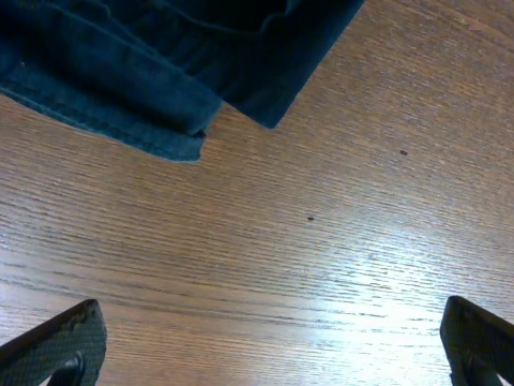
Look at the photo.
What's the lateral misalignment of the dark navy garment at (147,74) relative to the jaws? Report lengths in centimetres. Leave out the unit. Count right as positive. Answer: -3.7
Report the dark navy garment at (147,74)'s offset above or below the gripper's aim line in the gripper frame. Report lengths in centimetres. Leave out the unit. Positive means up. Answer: 5.9
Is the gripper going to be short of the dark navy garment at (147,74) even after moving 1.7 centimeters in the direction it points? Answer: yes
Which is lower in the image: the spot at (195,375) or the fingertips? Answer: the spot at (195,375)
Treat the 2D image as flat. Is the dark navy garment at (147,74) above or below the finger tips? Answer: above
